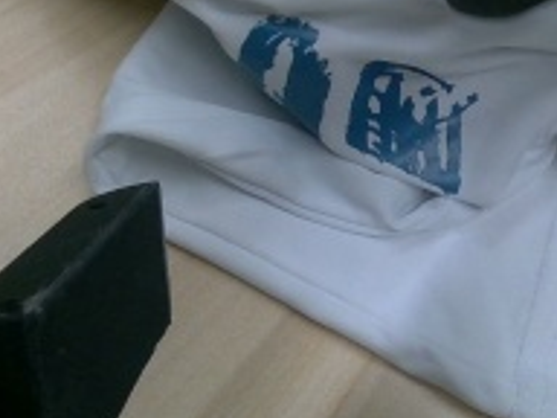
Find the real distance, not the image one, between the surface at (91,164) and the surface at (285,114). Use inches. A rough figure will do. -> The distance is about 2 in.
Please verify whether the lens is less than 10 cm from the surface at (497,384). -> no
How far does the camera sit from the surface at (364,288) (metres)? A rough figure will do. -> Depth: 0.15 m.
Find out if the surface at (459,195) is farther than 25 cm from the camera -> no
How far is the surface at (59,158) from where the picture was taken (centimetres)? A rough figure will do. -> I'd say 15 cm.
